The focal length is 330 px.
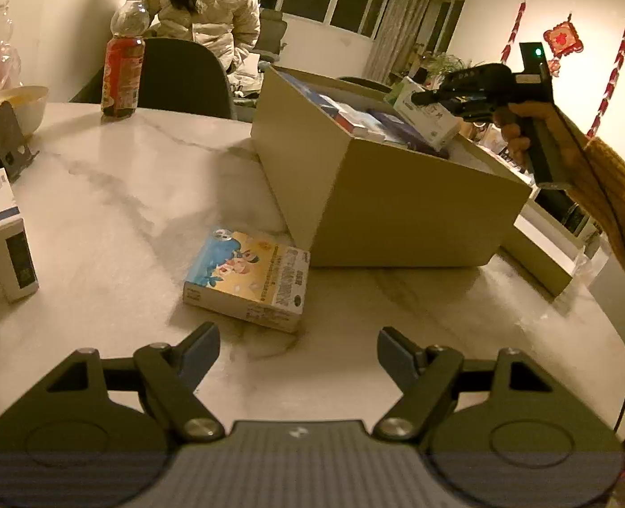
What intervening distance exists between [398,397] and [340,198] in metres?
0.14

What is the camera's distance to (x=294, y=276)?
0.23 m

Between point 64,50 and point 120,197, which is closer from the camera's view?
point 120,197

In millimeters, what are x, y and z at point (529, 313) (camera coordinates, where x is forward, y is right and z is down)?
(321, 251, 68)

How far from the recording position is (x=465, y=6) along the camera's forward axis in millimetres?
2924

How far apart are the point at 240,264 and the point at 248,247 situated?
0.065 ft

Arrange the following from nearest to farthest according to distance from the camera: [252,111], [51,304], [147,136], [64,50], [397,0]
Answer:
[51,304] → [147,136] → [64,50] → [252,111] → [397,0]

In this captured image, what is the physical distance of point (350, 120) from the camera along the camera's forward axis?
0.36 meters

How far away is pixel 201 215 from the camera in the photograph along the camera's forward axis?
0.28 m

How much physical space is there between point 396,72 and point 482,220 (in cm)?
473.2

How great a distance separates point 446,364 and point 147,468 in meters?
0.08

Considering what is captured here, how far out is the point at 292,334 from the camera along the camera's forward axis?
0.21 meters

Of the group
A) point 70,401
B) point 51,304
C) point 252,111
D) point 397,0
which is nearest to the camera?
point 70,401

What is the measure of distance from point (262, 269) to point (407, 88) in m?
0.35

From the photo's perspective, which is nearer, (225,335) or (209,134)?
(225,335)

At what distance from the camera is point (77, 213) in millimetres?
234

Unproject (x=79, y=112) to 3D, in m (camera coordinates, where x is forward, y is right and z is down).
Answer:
(0.392, -0.361, -0.223)

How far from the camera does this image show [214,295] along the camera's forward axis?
198 mm

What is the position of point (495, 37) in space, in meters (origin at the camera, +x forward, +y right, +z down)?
(2.503, 1.904, -2.204)

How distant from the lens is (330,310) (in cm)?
24.2

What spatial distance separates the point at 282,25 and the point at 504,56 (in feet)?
9.21

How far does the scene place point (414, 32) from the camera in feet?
12.38

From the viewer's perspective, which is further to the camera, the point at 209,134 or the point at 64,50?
the point at 64,50
